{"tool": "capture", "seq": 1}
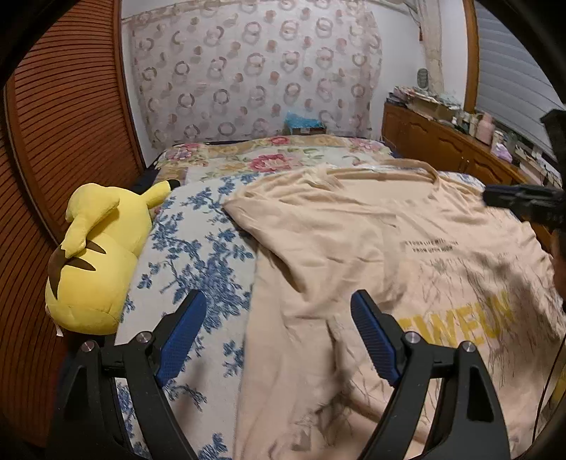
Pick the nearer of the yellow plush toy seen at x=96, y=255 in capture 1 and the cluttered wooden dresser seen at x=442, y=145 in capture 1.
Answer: The yellow plush toy
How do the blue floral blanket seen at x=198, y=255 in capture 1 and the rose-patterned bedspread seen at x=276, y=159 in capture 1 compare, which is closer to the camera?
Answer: The blue floral blanket
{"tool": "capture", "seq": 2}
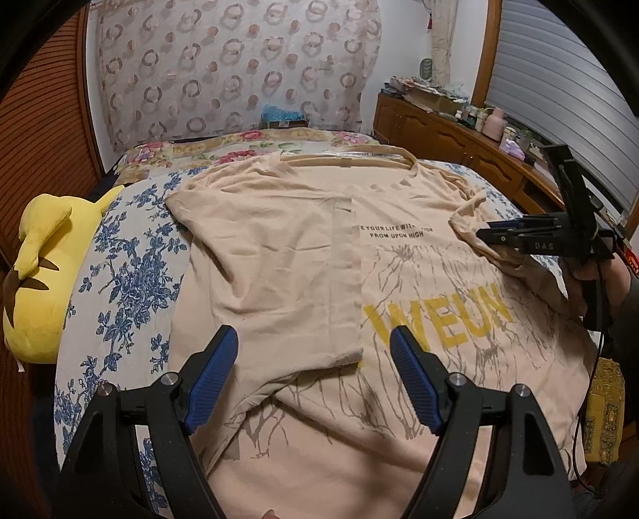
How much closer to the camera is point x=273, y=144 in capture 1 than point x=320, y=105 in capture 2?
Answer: 0.518 m
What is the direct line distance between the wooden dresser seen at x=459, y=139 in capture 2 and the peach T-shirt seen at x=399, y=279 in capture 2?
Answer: About 1.565 m
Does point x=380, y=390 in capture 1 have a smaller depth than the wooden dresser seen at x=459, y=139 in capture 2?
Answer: Yes
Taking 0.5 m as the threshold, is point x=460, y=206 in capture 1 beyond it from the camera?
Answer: No
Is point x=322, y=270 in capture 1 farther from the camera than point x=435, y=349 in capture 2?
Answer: Yes
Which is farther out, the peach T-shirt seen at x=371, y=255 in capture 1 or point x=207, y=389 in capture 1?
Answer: The peach T-shirt seen at x=371, y=255 in capture 1
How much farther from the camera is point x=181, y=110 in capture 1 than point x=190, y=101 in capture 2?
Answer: 0.214 m
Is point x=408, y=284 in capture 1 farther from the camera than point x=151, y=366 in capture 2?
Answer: Yes
